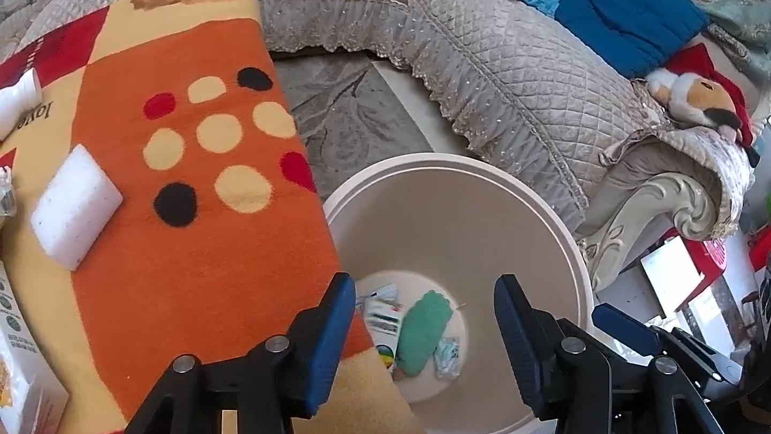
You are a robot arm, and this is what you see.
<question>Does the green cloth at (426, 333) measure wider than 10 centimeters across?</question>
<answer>No.</answer>
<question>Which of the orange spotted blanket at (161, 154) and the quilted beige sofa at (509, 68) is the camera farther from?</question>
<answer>The quilted beige sofa.</answer>
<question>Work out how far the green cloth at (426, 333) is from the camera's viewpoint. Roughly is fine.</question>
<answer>Approx. 44 centimeters.</answer>
